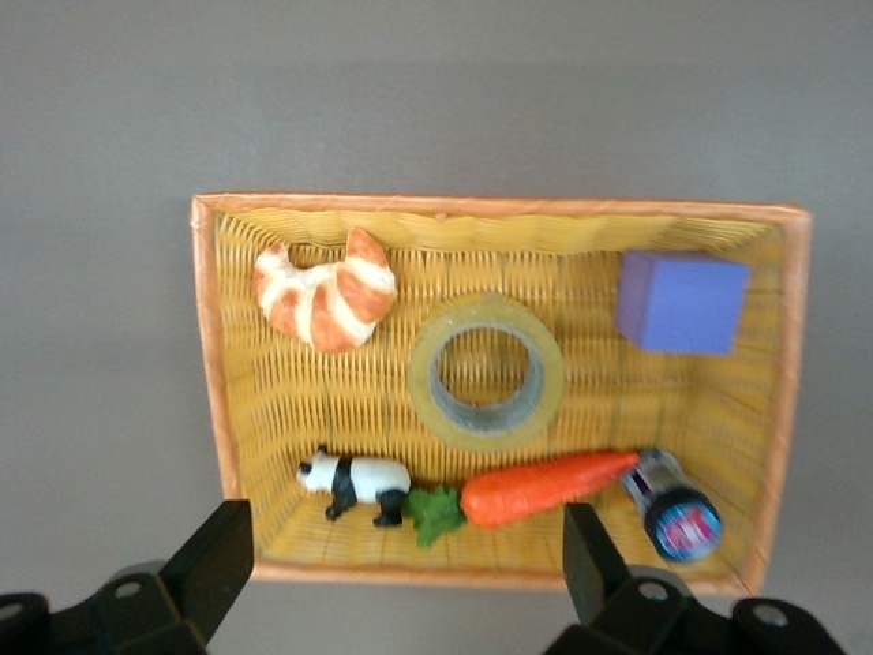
Query: If an object at the centre and the basket @ (283, 399) were listed from left to right, would the basket @ (283, 399) be listed before or after the centre object?
Result: before
Query: To centre the basket @ (283, 399) in view, should the wrist camera pan right or left?
Result: left
